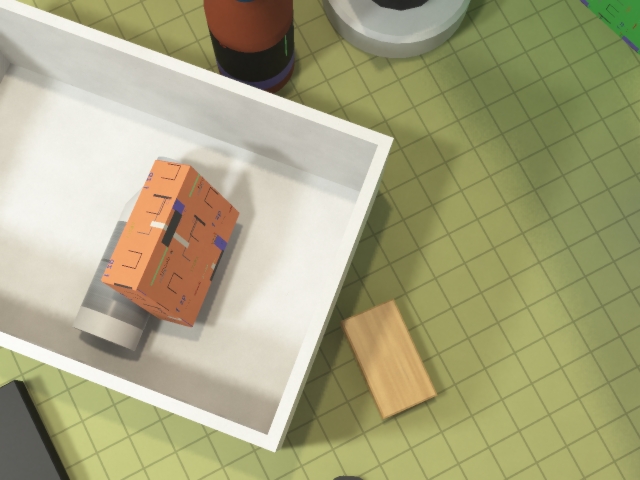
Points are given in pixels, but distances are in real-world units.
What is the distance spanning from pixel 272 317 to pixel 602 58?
1.049 feet

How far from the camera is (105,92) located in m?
0.675

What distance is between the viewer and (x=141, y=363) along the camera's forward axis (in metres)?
0.649

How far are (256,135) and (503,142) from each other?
0.188 m

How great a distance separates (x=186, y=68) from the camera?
0.571m

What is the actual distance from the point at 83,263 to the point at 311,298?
16.6cm

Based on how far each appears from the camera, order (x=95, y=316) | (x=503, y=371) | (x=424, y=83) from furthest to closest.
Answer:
(x=424, y=83) → (x=503, y=371) → (x=95, y=316)

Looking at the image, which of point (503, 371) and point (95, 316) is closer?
point (95, 316)

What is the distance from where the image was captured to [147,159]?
680mm

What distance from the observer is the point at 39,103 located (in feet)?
2.256

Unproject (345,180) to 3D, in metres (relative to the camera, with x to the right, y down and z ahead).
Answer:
(0.018, -0.043, 0.663)

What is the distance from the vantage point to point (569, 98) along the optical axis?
698 mm

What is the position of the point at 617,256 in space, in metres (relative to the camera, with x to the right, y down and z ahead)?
(0.217, 0.012, 0.673)

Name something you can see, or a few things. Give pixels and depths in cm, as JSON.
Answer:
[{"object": "box", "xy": [172, 243], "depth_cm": 58.6}]

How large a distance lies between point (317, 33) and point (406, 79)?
3.03 inches

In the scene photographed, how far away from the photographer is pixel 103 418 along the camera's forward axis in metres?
0.644

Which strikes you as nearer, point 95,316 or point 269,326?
point 95,316

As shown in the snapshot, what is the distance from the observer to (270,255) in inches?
26.24
